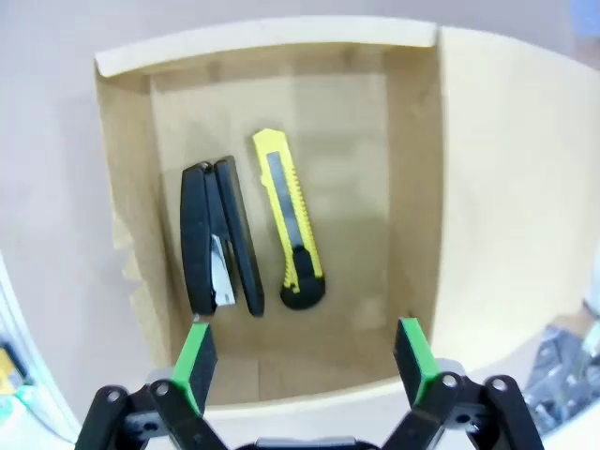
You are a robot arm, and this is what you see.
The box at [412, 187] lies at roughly 9 inches from the camera.
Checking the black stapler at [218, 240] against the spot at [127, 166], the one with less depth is the spot at [127, 166].
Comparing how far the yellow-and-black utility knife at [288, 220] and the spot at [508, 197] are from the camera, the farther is the yellow-and-black utility knife at [288, 220].
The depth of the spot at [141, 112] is 8 inches.
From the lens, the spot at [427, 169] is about 8 inches away.
